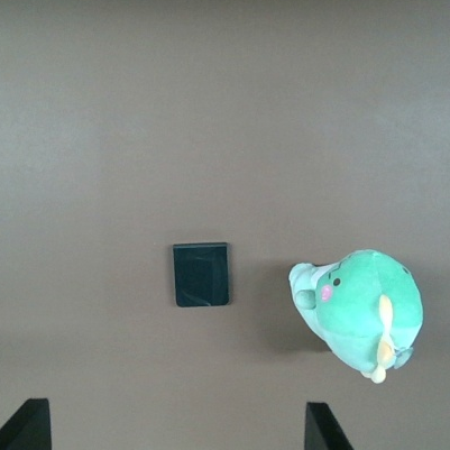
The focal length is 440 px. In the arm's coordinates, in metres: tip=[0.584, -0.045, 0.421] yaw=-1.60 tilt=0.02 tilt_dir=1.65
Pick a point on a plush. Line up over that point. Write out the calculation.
Plush: at (360, 302)
Going straight down, the gripper lands at: (205, 262)
Gap right in the picture ≈ 0.151 m
Gap up in the picture ≈ -0.017 m
Picture right, in the arm's axes = (cos(yaw), sin(yaw)) = (cos(-1.60), sin(-1.60)) = (-0.029, -1.000)
Picture up, in the arm's axes = (-sin(yaw), cos(yaw)) = (1.000, -0.029)
Move = gap right × picture right + gap up × picture up = 0.151 × (-0.029, -1.000) + (-0.017) × (1.000, -0.029) = (-0.021, -0.151) m
New position = tip + move = (0.584, -0.045) + (-0.021, -0.151) = (0.563, -0.196) m
Distance to move = √((-0.021)² + (-0.151)²) = 0.152 m
Lined up already (within 0.02 m)? 0.152 ≥ 0.02, so no
